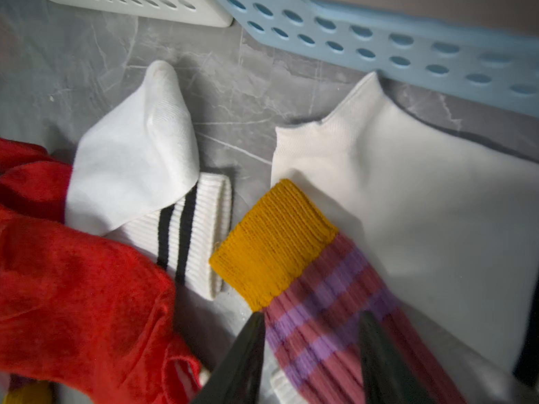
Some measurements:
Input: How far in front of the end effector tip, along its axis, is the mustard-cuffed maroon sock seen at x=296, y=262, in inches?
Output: 1
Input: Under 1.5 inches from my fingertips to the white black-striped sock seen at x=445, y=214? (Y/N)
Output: N
